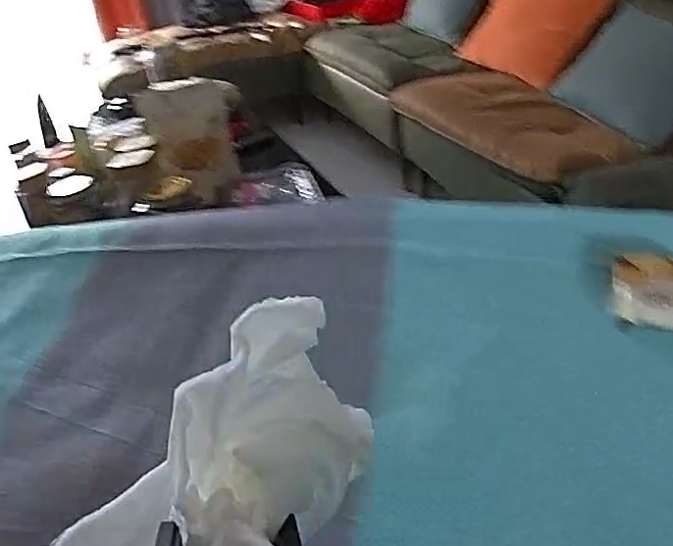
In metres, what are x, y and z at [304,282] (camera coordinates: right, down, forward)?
(-0.016, 0.005, 0.308)

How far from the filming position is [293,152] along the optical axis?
4.083 feet

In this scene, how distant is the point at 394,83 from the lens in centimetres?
174.0

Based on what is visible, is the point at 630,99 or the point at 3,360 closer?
the point at 3,360

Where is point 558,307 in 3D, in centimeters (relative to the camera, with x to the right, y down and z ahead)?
(10.8, 1.3, 28.0)

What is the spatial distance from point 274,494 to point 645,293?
238 millimetres

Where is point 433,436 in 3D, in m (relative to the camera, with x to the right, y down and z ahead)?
(0.038, 0.061, 0.224)

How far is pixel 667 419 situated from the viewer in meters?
0.220

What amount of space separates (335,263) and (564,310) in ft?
0.397

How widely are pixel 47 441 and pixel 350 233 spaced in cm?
19.4

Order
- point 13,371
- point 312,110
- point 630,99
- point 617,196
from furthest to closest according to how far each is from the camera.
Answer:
point 312,110, point 630,99, point 617,196, point 13,371

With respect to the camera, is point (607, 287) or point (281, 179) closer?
point (607, 287)

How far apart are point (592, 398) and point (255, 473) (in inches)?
7.00

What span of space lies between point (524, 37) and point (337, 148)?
81.6cm

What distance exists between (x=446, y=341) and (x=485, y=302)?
0.034 metres

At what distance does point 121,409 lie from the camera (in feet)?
0.811

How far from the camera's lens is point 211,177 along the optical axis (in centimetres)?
109.9

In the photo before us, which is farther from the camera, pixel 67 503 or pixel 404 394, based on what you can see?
pixel 404 394

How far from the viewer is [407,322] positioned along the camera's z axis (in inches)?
10.96

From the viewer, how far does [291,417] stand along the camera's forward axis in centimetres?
11.5

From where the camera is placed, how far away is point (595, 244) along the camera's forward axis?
0.317 m

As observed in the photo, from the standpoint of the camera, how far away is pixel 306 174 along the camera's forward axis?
114.1 centimetres

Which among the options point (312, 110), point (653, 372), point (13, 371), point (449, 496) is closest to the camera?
point (449, 496)
